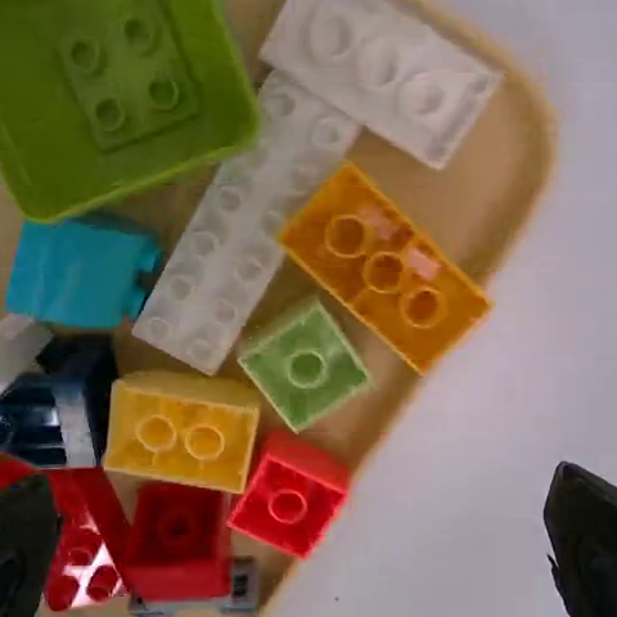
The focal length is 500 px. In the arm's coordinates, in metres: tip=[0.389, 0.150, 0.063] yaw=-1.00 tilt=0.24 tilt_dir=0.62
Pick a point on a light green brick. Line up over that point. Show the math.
Light green brick: pixel (305, 365)
Where the gripper would land: (303, 374)
Gap right in the image ~ 0.001 m
Gap up in the image ~ 0.003 m
Image right, in the arm's axes = (cos(yaw), sin(yaw)) = (cos(-1.00), sin(-1.00)) = (0.540, -0.841)
Image up, in the arm's axes = (-sin(yaw), cos(yaw)) = (0.841, 0.540)
Move = gap right * image right + gap up * image up = 0.001 * (0.540, -0.841) + 0.003 * (0.841, 0.540) = (0.003, 0.001) m
Goal = tip + move = (0.389, 0.150) + (0.003, 0.001) = (0.392, 0.151) m
Length of the move = sqrt(0.003**2 + 0.001**2) = 0.003 m
Lined up before the move (within 0.02 m)? 0.003 < 0.02, so yes
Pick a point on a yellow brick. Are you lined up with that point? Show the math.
Yellow brick: pixel (183, 431)
Where the gripper would land: (303, 374)
Gap right in the image ~ -0.040 m
Gap up in the image ~ -0.020 m
Image right, in the arm's axes = (cos(yaw), sin(yaw)) = (cos(-1.00), sin(-1.00)) = (0.540, -0.841)
Image up, in the arm's axes = (-sin(yaw), cos(yaw)) = (0.841, 0.540)
Move = gap right * image right + gap up * image up = -0.040 * (0.540, -0.841) + (-0.020) * (0.841, 0.540) = (-0.038, 0.023) m
Goal = tip + move = (0.389, 0.150) + (-0.038, 0.023) = (0.351, 0.173) m
Length of the move = sqrt((-0.038)**2 + 0.023**2) = 0.044 m
Lined up (within 0.02 m)? 0.044 >= 0.02, so no
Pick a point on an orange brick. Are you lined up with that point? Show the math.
Orange brick: pixel (386, 270)
Where the gripper would land: (303, 374)
Gap right in the image ~ 0.026 m
Gap up in the image ~ 0.033 m
Image right, in the arm's axes = (cos(yaw), sin(yaw)) = (cos(-1.00), sin(-1.00)) = (0.540, -0.841)
Image up, in the arm's axes = (-sin(yaw), cos(yaw)) = (0.841, 0.540)
Move = gap right * image right + gap up * image up = 0.026 * (0.540, -0.841) + 0.033 * (0.841, 0.540) = (0.042, -0.004) m
Goal = tip + move = (0.389, 0.150) + (0.042, -0.004) = (0.431, 0.146) m
Length of the move = sqrt(0.042**2 + (-0.004)**2) = 0.042 m
Lined up (within 0.02 m)? 0.042 >= 0.02, so no
